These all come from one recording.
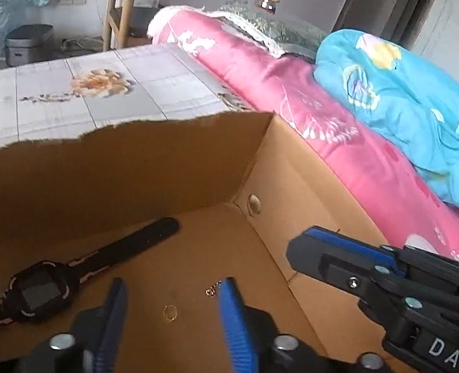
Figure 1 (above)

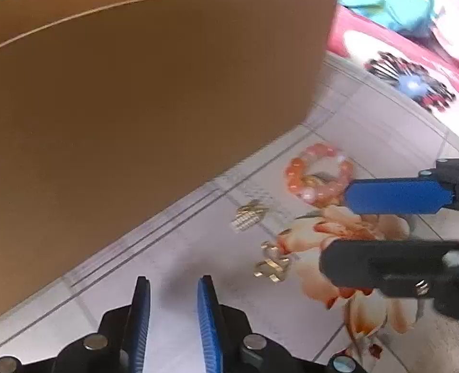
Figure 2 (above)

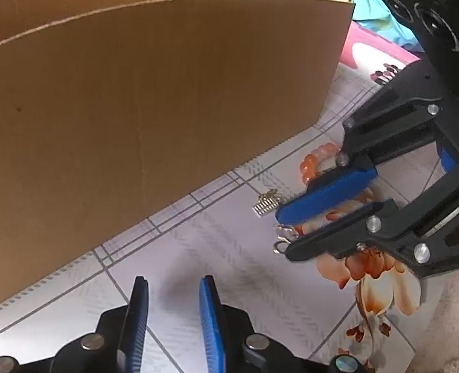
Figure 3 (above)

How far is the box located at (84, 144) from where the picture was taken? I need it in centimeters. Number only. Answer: 9.1
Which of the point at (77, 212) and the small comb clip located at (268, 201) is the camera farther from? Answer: small comb clip located at (268, 201)
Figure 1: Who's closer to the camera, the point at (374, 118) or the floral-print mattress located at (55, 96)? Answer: floral-print mattress located at (55, 96)
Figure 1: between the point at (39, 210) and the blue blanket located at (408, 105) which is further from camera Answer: blue blanket located at (408, 105)
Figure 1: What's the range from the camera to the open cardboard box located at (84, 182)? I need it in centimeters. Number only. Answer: 18.3
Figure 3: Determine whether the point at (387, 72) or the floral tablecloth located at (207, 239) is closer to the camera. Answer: floral tablecloth located at (207, 239)
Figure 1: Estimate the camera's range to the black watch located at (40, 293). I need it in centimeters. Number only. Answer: 17.0
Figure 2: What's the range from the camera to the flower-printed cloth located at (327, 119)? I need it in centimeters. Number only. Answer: 23.3
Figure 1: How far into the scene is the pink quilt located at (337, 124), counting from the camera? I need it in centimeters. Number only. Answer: 49.0
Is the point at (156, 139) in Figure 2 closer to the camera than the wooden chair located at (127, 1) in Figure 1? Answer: yes
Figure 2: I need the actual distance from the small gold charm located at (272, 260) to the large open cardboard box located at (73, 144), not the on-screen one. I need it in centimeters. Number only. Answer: 10.8
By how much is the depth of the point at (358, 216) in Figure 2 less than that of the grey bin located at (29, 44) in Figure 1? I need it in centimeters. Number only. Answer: 93.3
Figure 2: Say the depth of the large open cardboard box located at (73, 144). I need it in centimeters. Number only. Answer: 8.3
